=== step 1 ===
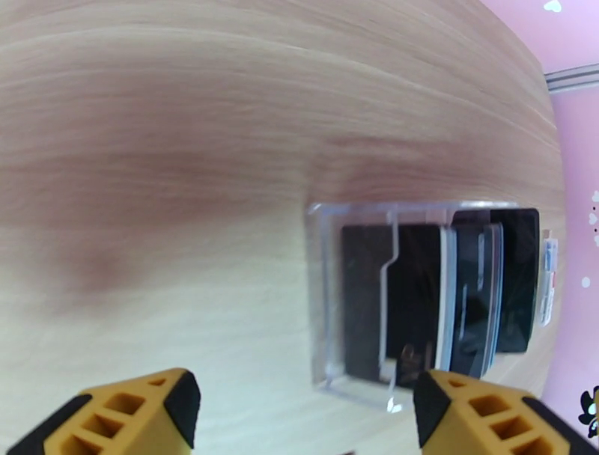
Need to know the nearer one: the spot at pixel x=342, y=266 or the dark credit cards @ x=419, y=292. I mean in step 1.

the dark credit cards @ x=419, y=292

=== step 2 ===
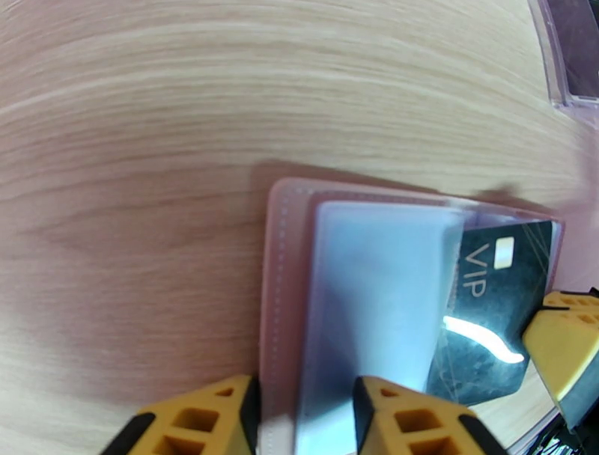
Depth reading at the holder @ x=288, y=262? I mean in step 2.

3.3 inches

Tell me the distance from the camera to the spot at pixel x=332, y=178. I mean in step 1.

6.7 inches

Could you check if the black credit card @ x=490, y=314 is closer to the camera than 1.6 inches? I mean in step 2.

no

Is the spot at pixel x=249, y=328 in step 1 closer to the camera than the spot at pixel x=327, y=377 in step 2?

no

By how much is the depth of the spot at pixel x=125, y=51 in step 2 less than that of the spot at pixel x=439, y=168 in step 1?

6.0 inches

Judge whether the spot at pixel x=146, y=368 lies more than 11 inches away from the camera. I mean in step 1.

no

